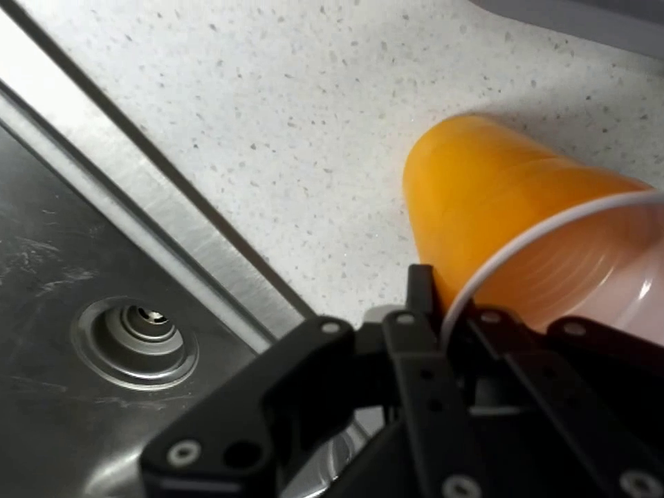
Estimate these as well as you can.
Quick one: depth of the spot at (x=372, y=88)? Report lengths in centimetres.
22.9 centimetres.
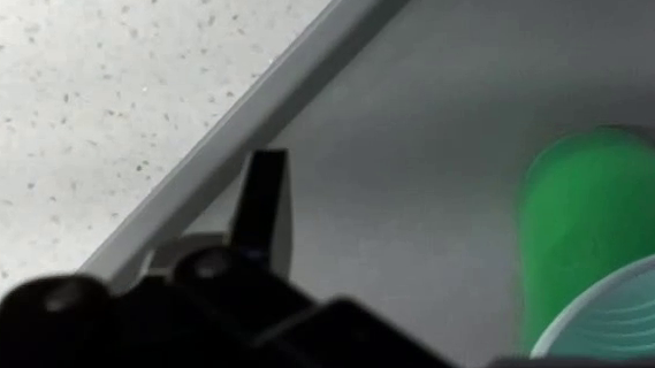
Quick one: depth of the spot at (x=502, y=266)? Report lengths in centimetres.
32.6 centimetres.
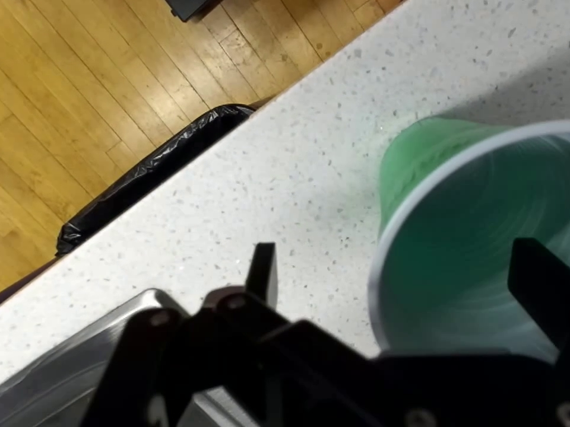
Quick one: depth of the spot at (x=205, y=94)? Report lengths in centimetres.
109.7 centimetres.
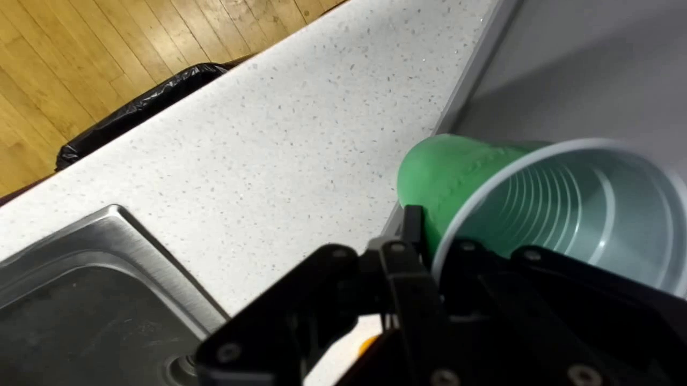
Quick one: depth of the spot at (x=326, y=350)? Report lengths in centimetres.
11.5 centimetres.
